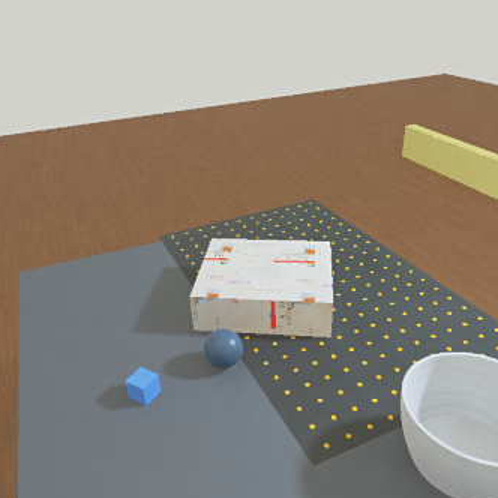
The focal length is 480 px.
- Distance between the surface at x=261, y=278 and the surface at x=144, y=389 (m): 0.260
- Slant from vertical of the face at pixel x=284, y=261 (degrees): 90
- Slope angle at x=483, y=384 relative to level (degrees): 80
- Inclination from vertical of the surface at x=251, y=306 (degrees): 2
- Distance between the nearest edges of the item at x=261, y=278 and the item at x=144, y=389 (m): 0.129
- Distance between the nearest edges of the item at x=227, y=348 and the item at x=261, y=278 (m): 0.042
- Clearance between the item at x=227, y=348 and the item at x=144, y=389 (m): 0.073
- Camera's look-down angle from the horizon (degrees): 30
